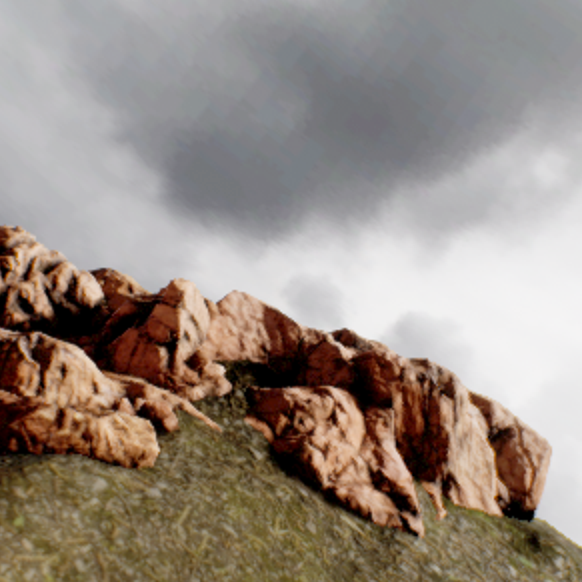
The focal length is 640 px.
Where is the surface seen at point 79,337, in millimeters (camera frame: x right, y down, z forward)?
(-17573, 4118, 54234)

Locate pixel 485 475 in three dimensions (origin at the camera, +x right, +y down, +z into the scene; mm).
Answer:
(18136, 17350, 58300)

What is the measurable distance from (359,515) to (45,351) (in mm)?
23875

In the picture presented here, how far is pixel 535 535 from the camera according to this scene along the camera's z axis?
184ft

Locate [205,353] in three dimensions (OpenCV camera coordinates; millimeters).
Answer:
(-7213, 5582, 55052)

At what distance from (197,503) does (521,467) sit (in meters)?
40.1

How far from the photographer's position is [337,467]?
4600 cm

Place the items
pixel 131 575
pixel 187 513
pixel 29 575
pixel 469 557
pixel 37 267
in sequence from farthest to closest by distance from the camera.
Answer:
pixel 37 267 → pixel 469 557 → pixel 187 513 → pixel 131 575 → pixel 29 575

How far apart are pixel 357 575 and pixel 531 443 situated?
3456cm

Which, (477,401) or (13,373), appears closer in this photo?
(13,373)

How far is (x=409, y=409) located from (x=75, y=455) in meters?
30.4

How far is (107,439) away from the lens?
112ft

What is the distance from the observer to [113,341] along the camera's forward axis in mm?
52655

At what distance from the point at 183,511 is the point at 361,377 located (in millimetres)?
25962

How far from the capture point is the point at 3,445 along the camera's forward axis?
104 ft

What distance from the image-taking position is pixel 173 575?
1123 inches

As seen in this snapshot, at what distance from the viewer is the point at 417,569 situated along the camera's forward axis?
40.4 meters

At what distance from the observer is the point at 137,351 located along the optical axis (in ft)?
164

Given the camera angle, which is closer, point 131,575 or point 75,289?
point 131,575

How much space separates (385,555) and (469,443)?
21052mm

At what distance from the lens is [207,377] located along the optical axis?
51017 millimetres

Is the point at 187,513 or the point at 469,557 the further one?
the point at 469,557

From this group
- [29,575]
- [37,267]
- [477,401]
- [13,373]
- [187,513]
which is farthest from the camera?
[477,401]
